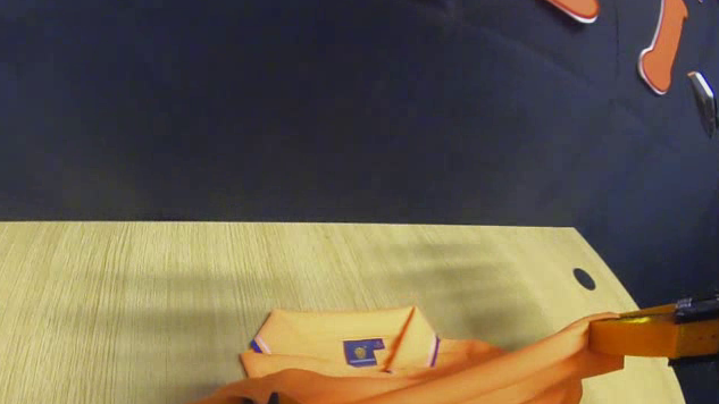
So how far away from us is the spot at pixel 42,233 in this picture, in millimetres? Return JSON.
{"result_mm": 304}

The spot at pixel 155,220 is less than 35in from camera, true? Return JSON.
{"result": true}

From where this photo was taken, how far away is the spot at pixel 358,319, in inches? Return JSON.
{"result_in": 13.4}

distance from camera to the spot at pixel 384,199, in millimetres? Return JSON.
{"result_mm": 475}

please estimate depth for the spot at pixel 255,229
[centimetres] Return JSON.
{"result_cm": 42.2}

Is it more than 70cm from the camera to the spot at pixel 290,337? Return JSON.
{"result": false}

